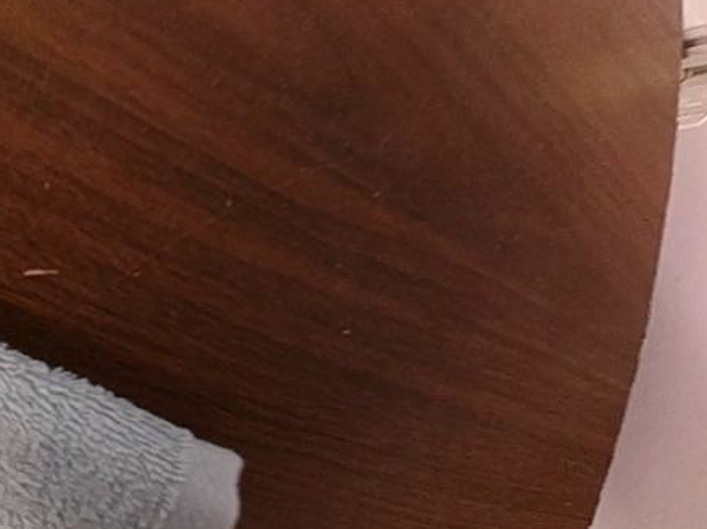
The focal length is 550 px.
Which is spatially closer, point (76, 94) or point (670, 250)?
point (76, 94)

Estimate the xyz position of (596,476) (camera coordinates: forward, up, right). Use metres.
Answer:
(0.203, -0.089, 0.103)

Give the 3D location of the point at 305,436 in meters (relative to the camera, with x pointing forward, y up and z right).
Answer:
(0.126, -0.041, -0.011)

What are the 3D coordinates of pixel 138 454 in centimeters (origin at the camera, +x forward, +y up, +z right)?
(9.7, -3.7, -4.2)

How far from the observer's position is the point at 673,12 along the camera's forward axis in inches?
10.40

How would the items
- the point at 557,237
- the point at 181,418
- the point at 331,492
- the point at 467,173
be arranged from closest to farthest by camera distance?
the point at 181,418 → the point at 331,492 → the point at 467,173 → the point at 557,237

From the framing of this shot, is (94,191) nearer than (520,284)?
Yes

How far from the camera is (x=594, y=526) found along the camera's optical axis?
0.848 feet

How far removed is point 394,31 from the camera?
0.143 m

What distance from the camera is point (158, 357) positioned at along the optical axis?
0.350 ft

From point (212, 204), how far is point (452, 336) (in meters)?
0.078

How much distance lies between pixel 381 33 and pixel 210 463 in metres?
0.116

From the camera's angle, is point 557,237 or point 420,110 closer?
point 420,110

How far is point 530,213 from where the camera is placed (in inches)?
6.83

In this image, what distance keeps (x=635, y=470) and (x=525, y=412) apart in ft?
0.471

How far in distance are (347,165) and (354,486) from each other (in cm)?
8.2

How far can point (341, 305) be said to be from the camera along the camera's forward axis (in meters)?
0.132

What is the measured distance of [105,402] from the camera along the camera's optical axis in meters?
0.096

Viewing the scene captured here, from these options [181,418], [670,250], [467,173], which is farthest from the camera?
[670,250]

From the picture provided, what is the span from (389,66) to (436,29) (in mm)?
24

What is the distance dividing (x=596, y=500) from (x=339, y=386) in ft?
0.486

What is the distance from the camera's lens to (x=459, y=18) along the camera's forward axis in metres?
0.157

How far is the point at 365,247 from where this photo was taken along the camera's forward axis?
136mm
